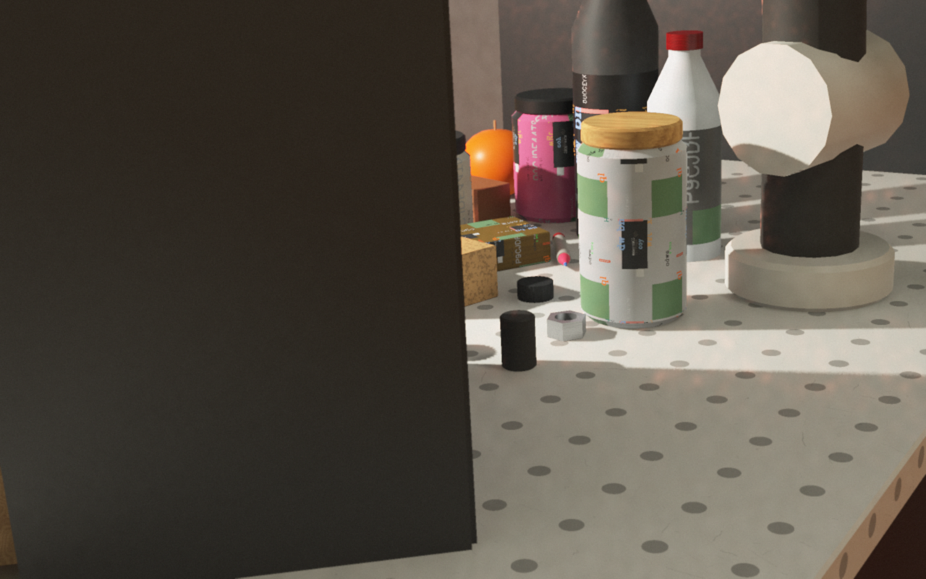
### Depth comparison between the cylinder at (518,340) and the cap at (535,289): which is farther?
cap

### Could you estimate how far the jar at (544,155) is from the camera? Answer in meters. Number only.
1.185

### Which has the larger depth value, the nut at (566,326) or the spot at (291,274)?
nut at (566,326)

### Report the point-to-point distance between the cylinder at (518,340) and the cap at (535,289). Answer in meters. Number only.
0.148

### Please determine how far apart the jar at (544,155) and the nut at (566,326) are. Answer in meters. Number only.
0.332

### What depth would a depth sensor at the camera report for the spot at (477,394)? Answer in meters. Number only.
0.805

